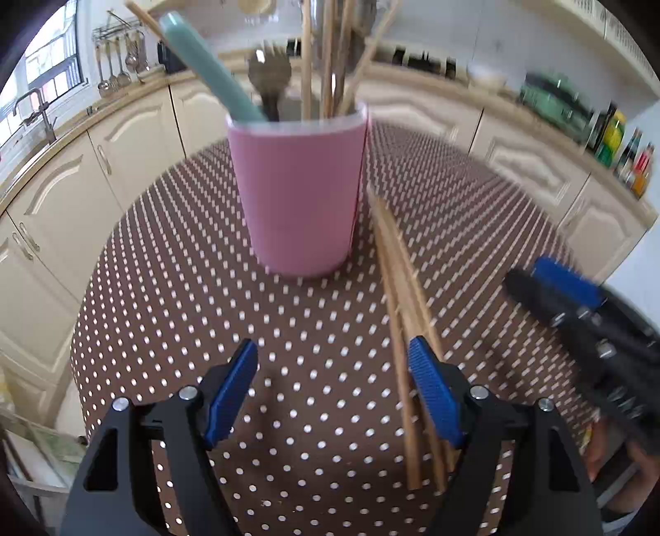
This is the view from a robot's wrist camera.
Query: Tell me the depth offset from the point at (184, 397) to the pink cup near (297, 194). Reply in plain English.
Result: Seen from the camera, the pink cup near (297, 194) lies further off than the point at (184, 397) by about 2.3 inches.
Query: Depth estimate for the metal fork near (269, 83), please. Reply in plain English.
Result: The camera is separated from the metal fork near (269, 83) by 4.9 inches.
Query: Of the point at (177, 276) and the point at (416, 471), which one is farther from the camera? Reply in plain English.
Result: Of the point at (416, 471) and the point at (177, 276), the one farther from the camera is the point at (177, 276).
Query: How far apart, point to point, are the metal fork near (269, 83) and the pink cup near (297, 194)? Reply in plain English.
Result: Measured point to point, the metal fork near (269, 83) and the pink cup near (297, 194) are 3.3 inches apart.
Query: How far is the point at (416, 471) located from the point at (458, 183)? Reply in plain English.
Result: The point at (416, 471) and the point at (458, 183) sit about 12.2 inches from each other.
